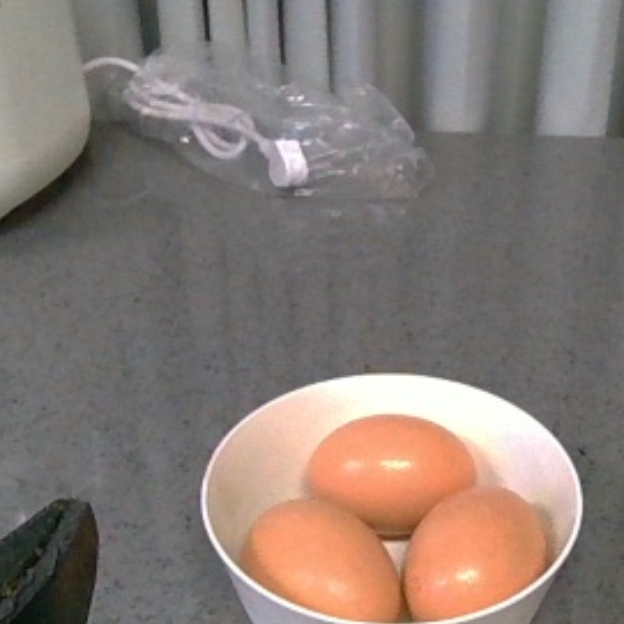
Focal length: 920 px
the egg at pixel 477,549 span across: 44 mm
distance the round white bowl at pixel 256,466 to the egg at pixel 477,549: 88 mm
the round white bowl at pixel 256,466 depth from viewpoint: 316 mm
